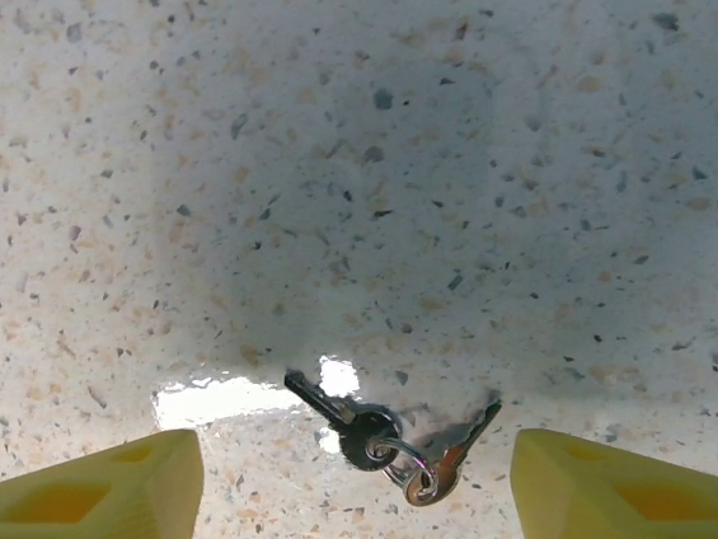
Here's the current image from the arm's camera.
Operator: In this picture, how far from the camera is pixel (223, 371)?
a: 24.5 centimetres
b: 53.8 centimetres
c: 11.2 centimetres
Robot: c
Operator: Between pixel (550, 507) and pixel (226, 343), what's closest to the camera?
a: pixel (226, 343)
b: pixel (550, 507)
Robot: b
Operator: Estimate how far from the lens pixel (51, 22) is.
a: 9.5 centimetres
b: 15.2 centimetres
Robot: a
